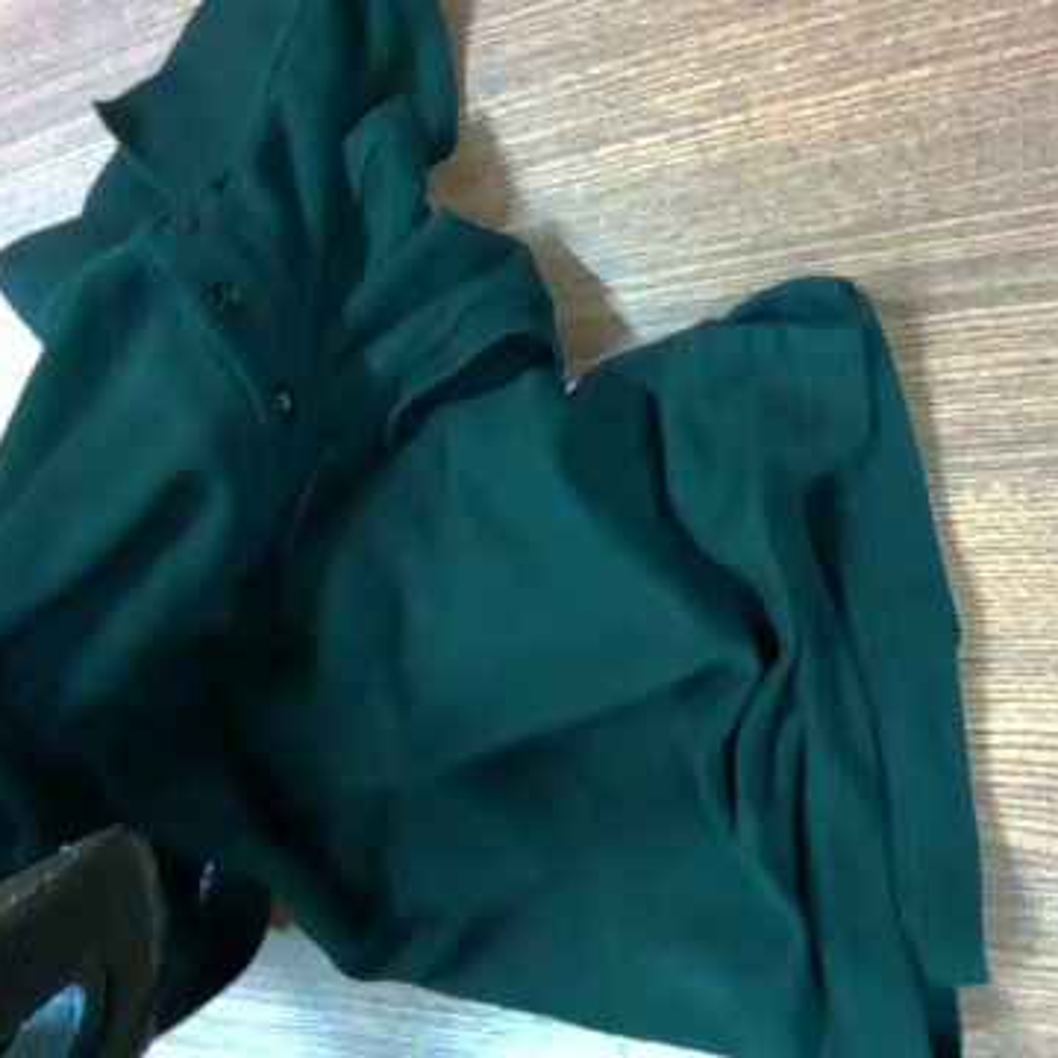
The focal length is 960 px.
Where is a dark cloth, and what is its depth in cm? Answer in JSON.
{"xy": [474, 636], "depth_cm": 27.3}
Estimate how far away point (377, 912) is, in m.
0.303
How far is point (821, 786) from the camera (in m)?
0.254
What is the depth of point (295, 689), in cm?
29.1
